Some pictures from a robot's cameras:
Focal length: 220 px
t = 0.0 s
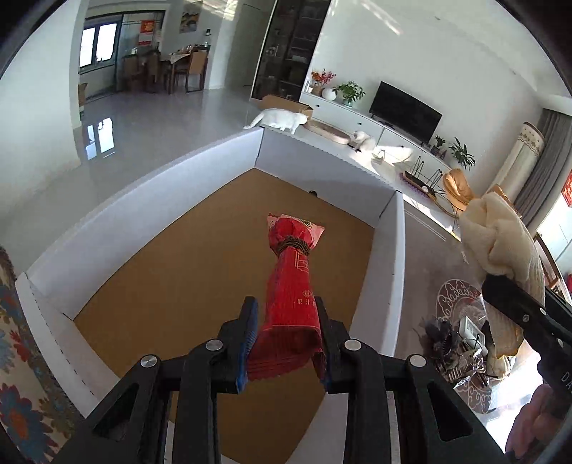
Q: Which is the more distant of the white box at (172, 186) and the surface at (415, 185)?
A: The surface at (415, 185).
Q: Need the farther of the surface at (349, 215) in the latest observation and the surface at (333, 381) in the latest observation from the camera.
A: The surface at (349, 215) in the latest observation.
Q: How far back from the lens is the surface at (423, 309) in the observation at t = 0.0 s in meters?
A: Approximately 0.320 m.
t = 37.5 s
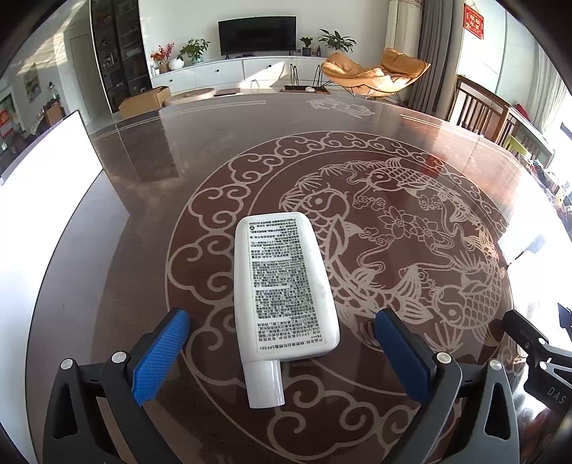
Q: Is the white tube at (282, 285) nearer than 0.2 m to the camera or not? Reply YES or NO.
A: YES.
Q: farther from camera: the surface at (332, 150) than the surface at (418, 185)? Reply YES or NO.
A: YES.
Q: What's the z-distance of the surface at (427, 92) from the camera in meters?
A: Approximately 1.511 m.
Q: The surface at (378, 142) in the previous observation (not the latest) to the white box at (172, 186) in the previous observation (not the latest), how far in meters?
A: Approximately 2.864 m.
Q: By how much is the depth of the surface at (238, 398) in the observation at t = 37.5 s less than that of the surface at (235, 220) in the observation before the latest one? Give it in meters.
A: 0.261 m.
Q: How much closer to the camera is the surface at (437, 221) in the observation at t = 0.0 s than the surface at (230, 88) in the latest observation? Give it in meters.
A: 0.348 m.
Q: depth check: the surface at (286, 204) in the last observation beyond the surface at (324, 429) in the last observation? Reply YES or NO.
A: YES.
